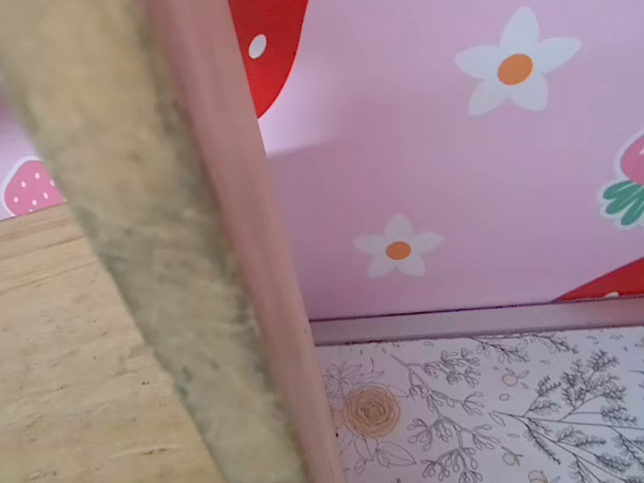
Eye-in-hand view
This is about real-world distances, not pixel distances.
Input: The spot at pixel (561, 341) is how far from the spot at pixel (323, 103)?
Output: 24.0 centimetres
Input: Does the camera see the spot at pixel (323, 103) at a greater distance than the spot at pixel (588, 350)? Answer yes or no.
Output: No
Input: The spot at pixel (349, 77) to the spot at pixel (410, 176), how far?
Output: 8.5 centimetres
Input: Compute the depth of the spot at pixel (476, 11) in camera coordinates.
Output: 33.6 centimetres
